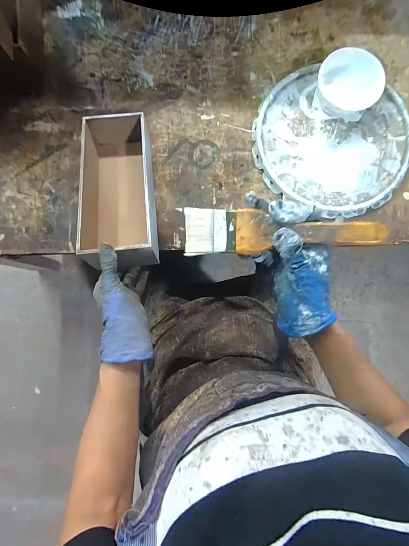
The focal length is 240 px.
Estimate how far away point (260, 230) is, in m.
0.26
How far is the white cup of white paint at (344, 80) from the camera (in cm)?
45.4
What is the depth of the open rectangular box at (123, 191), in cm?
40.9
